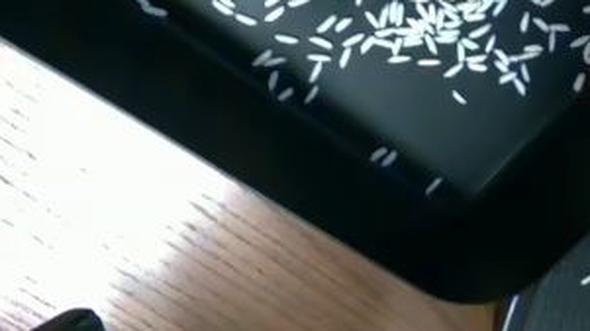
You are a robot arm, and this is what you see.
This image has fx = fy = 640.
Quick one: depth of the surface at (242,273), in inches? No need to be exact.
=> About 9 in
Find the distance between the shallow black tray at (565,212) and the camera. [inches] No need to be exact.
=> About 7 in
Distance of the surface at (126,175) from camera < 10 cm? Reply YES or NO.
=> NO
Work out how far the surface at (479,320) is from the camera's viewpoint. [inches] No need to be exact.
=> About 10 in
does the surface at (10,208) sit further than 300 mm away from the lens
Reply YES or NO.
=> NO
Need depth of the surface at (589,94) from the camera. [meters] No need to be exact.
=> About 0.19 m
